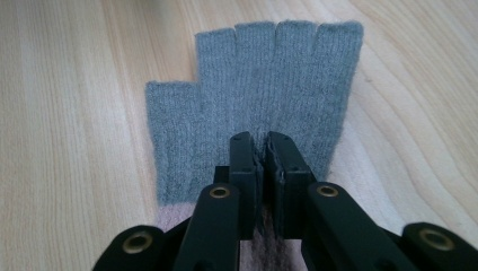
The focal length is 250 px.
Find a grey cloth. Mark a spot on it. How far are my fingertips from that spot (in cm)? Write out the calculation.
Where the fingertips would meet: at (257, 149), depth ~ 11.2 cm
Grey cloth: at (277, 69), depth ~ 12.4 cm
Forward = object depth - fingertip depth = 12.4 - 11.2 = 1.2 cm
Right of the fingertips ~ 1.1 cm
Down from the fingertips ~ -4.0 cm
Straight-line distance = sqrt(forward**2 + right**2 + down**2) = sqrt(1.2**2 + 1.1**2 + (-4.0)**2) = 4.3 cm
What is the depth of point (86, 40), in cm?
17.0
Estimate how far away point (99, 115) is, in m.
0.153
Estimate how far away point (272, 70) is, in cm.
12.4
